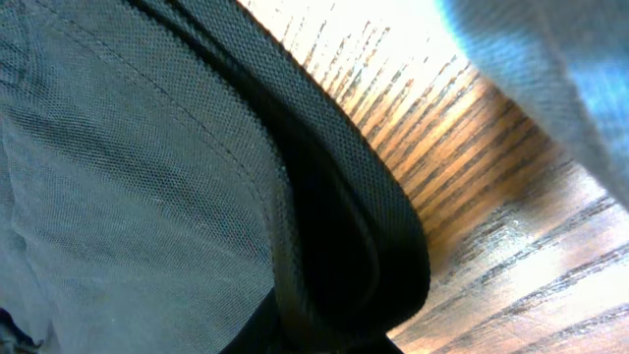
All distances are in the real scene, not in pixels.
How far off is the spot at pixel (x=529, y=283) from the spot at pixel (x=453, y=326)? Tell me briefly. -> Close to 2.5 centimetres.
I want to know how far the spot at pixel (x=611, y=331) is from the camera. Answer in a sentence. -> That's 6.7 centimetres.
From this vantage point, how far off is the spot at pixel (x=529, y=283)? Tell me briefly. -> Looks like 6.9 centimetres.
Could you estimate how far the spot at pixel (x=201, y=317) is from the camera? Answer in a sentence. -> I'd say 13.3 centimetres.
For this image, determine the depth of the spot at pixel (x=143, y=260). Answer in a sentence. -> Its depth is about 13.0 centimetres.
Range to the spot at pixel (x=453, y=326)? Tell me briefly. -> Close to 8.4 centimetres.
